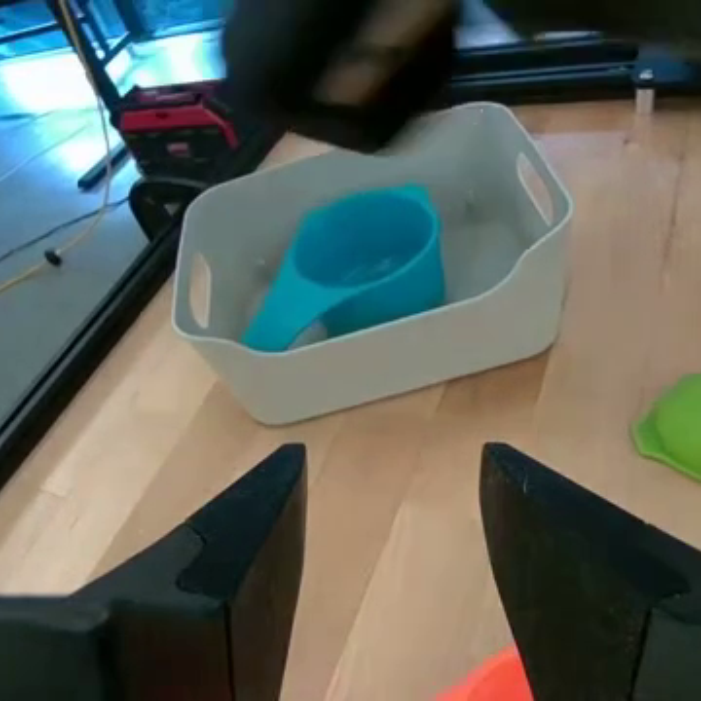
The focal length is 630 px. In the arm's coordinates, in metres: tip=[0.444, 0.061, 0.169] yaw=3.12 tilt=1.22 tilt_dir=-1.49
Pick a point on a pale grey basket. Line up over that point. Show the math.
Pale grey basket: pixel (483, 332)
Going straight down, the gripper lands: below the picture
Error right in the picture ≈ 0.032 m
Error up in the picture ≈ 0.163 m
Picture right, in the arm's axes = (cos(yaw), sin(yaw)) = (cos(3.12), sin(3.12)) = (-1.000, 0.022)
Picture up, in the arm's axes = (-sin(yaw), cos(yaw)) = (-0.022, -1.000)
Move = error right · picture right + error up · picture up = 0.032 · (-1.000, 0.022) + 0.163 · (-0.022, -1.000) = (-0.036, -0.162) m
New position = tip + move = (0.444, 0.061) + (-0.036, -0.162) = (0.408, -0.101) m
Distance to move = √((-0.036)² + (-0.162)²) = 0.166 m
Already lined up (within 0.02 m)? 0.166 ≥ 0.02, so no
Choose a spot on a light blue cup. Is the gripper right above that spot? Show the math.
Light blue cup: pixel (357, 263)
Going straight down, the gripper lands: below the picture
Error right in the picture ≈ -0.030 m
Error up in the picture ≈ 0.269 m
Picture right, in the arm's axes = (cos(yaw), sin(yaw)) = (cos(3.12), sin(3.12)) = (-1.000, 0.022)
Picture up, in the arm's axes = (-sin(yaw), cos(yaw)) = (-0.022, -1.000)
Move = error right · picture right + error up · picture up = -0.030 · (-1.000, 0.022) + 0.269 · (-0.022, -1.000) = (0.024, -0.270) m
New position = tip + move = (0.444, 0.061) + (0.024, -0.270) = (0.468, -0.209) m
Distance to move = √(0.024² + (-0.270)²) = 0.271 m
Lined up (within 0.02 m)? 0.271 ≥ 0.02, so no
